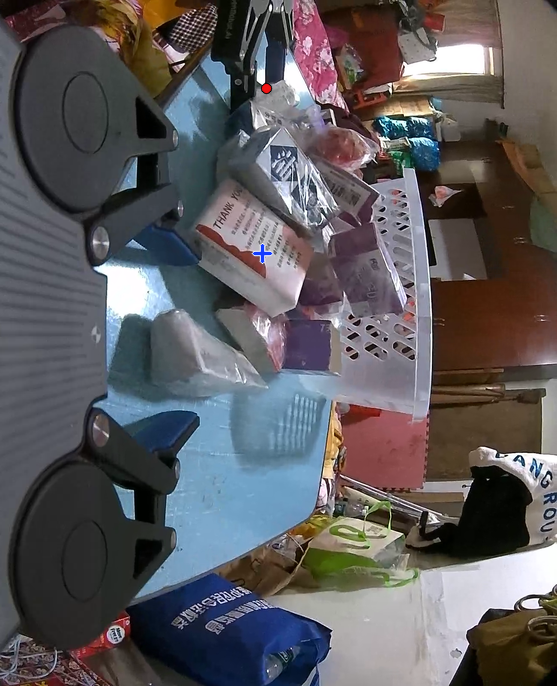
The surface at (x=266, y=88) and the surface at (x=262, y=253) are 13.7 cm apart.
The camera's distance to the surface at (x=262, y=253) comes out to 16.9 cm.
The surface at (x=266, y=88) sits 18.1 cm from the camera.
